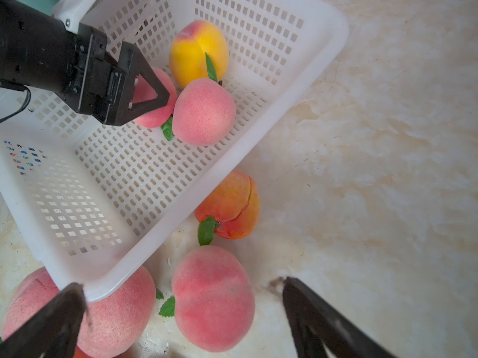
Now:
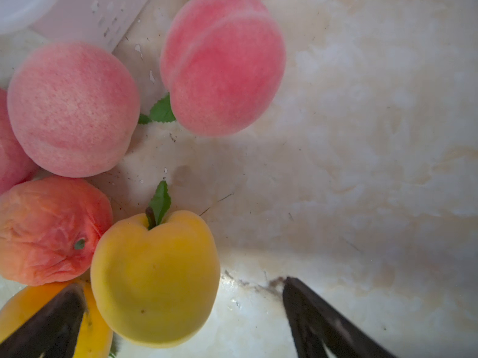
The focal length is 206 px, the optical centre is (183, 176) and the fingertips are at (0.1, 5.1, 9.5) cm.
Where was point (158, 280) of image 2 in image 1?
out of view
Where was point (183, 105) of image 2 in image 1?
[180, 328]
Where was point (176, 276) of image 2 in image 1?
out of view
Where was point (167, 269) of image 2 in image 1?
out of view
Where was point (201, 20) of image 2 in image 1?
[195, 287]
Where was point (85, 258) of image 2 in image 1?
out of view
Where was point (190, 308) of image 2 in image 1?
out of view
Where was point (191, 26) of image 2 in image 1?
[190, 288]
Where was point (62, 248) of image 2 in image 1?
out of view
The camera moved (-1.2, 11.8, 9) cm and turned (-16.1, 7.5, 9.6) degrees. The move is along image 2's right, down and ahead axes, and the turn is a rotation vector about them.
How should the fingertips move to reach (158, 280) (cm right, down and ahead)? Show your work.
Same point in image 1: out of view, so can't triangulate
Depth by eye ≈ 10.9 cm
Right of the camera ≈ -1.3 cm
Down from the camera ≈ 5.2 cm
From the fingertips = (right, down, depth) - fingertips = (-1.3, 5.2, 10.9) - (0.1, 5.1, 9.5) = (-1.4, 0.1, 1.4) cm
Between the fingers? maybe
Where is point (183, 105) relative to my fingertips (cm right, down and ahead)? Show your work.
Same point in image 1: (180, 328)
Lens distortion: small, but non-square pixels can throw off triangulation
Depth by eye ≈ 13.0 cm
Right of the camera ≈ 0.0 cm
Down from the camera ≈ -4.2 cm
From the fingertips = (right, down, depth) - fingertips = (0.0, -4.2, 13.0) - (0.1, 5.1, 9.5) = (-0.1, -9.3, 3.5) cm
Between the fingers? no
